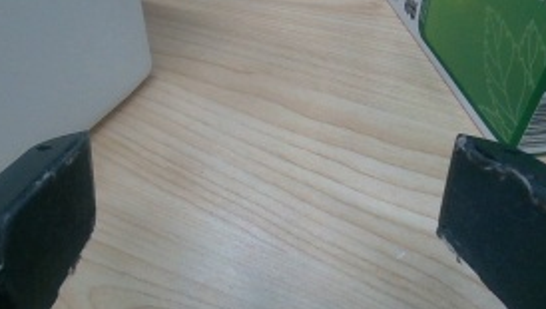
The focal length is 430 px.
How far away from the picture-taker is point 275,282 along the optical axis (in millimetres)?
143

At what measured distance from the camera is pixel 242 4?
0.275m

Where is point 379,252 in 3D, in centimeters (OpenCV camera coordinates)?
(3.5, 3.2, 15.1)

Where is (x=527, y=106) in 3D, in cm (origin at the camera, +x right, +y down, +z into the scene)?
(8.8, -1.7, 16.0)

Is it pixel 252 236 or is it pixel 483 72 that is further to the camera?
pixel 483 72

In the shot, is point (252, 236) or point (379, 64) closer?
point (252, 236)

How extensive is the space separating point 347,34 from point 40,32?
0.534ft

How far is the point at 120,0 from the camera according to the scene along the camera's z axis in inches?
6.88

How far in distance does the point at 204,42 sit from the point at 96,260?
0.142 metres

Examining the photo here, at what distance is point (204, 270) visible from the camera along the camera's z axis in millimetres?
145

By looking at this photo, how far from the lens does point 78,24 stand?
0.519 feet

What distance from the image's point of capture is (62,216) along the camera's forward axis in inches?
3.09

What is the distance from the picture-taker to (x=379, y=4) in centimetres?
27.1

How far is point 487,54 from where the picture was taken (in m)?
0.177

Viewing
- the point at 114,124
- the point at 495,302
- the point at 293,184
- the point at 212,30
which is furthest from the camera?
the point at 212,30

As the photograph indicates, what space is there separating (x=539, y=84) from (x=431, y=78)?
0.067m

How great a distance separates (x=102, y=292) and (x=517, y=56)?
16.3 cm

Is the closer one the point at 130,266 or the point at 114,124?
the point at 130,266

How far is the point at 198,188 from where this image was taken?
169 mm

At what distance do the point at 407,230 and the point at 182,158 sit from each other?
91mm

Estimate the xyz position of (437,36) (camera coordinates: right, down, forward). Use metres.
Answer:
(0.078, -0.056, 0.214)

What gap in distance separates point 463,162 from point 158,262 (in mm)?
102

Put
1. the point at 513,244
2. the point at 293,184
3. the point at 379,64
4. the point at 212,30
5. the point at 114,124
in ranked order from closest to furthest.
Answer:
the point at 513,244, the point at 293,184, the point at 114,124, the point at 379,64, the point at 212,30
